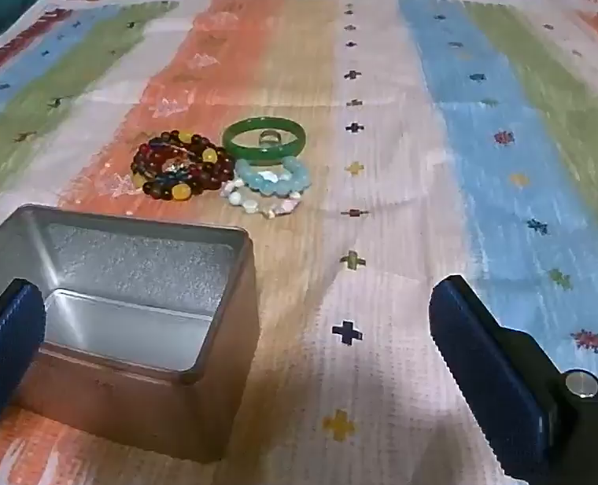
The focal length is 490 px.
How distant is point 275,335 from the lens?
266mm

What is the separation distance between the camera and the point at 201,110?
0.468 metres

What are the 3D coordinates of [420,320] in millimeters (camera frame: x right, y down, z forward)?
(69, 45, 268)

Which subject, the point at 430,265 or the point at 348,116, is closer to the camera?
the point at 430,265

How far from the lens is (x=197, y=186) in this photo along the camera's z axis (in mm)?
371

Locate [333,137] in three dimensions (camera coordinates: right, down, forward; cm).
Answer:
(3.1, -9.2, 42.2)

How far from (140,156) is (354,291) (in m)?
0.219

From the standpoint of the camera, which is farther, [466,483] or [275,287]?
[275,287]

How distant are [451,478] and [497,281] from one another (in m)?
0.136

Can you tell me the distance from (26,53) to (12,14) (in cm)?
21.3

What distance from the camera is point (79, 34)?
0.673 metres

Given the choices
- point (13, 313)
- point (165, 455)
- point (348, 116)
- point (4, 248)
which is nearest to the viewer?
point (13, 313)

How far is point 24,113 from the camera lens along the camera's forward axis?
0.475 meters

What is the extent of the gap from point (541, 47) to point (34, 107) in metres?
0.671

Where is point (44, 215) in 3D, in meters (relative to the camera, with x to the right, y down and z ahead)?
(-0.145, -0.011, 0.250)

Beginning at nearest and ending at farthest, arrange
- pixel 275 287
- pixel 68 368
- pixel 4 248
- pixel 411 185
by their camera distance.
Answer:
pixel 68 368, pixel 4 248, pixel 275 287, pixel 411 185

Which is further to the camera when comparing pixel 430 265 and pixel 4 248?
pixel 430 265

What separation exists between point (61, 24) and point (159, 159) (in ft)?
1.818

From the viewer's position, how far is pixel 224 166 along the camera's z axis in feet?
1.276

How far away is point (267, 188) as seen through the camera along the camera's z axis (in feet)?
1.198

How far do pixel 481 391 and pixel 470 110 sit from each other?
0.413 metres

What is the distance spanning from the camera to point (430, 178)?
37.3cm

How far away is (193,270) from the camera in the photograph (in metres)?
0.253
